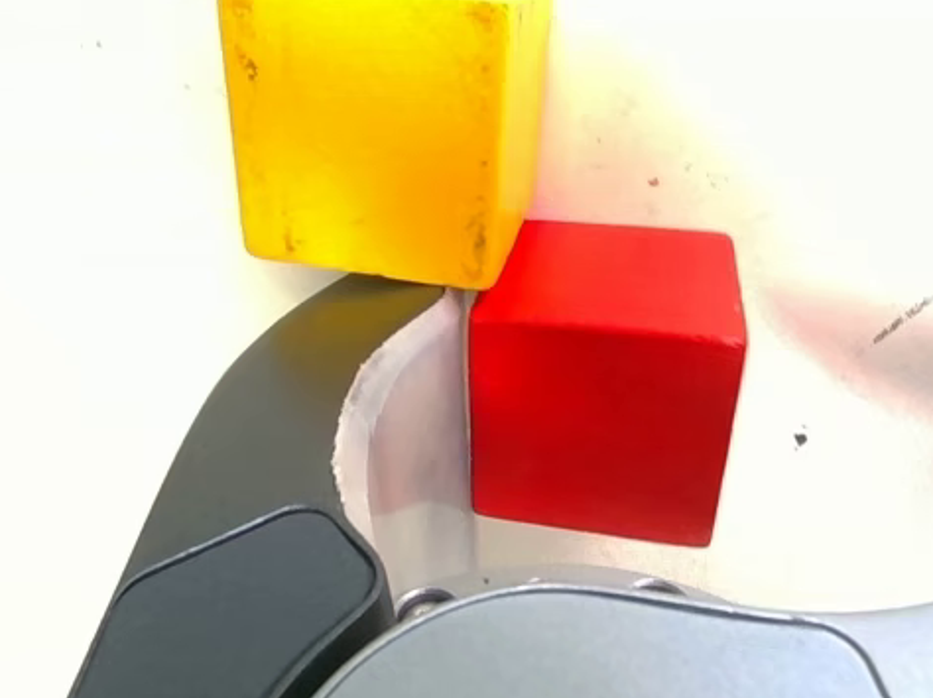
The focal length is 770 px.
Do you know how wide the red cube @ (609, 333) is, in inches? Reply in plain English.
The red cube @ (609, 333) is approximately 1.5 in in width.

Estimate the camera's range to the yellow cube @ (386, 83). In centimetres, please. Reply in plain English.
The range from the camera to the yellow cube @ (386, 83) is 10.2 cm.

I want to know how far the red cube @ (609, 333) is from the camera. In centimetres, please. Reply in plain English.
The red cube @ (609, 333) lies at roughly 10.7 cm from the camera.

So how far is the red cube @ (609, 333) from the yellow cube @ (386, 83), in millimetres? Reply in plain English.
The segment joining the red cube @ (609, 333) and the yellow cube @ (386, 83) has a length of 45 mm.

